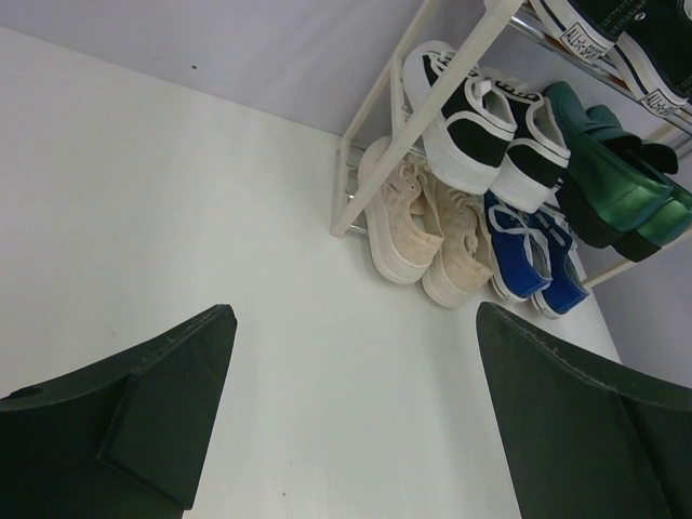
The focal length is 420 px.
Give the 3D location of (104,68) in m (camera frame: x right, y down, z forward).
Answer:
(-0.346, -0.268, 0.585)

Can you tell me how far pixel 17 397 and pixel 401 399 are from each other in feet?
1.640

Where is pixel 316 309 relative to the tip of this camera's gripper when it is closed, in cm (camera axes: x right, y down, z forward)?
(-4.6, 4.4, 39.3)

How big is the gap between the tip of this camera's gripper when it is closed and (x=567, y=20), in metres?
0.349

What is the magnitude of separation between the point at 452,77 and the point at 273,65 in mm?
318

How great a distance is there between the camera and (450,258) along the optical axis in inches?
23.09

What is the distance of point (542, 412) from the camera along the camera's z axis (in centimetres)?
9.6

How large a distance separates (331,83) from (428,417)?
506 mm

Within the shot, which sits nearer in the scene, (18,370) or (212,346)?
(212,346)

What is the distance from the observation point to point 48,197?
0.462 m

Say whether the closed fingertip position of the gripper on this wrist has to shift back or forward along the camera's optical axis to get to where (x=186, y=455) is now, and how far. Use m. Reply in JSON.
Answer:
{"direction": "back", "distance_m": 0.041}

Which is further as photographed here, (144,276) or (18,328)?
(144,276)

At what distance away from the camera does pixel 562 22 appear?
353mm

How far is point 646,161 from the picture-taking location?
1.835 ft

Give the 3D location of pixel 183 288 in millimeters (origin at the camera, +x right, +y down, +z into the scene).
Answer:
(-191, 32, 477)

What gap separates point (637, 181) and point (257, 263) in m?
0.467

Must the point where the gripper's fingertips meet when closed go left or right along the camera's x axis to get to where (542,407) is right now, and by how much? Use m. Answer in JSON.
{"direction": "right", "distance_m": 0.043}

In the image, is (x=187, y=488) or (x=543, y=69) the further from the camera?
(x=543, y=69)

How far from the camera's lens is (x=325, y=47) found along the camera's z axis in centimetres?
60.3

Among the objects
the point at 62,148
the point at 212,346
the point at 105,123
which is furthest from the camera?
the point at 105,123

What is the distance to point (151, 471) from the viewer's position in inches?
3.55

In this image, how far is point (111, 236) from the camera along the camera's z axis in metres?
0.472

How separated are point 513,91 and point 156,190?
45.3cm

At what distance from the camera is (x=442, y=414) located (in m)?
0.546

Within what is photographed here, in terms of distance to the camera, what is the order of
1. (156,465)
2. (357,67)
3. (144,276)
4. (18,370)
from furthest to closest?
(357,67), (144,276), (18,370), (156,465)

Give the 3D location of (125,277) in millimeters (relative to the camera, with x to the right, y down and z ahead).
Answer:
(-245, 19, 455)

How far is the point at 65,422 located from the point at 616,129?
66.7 centimetres
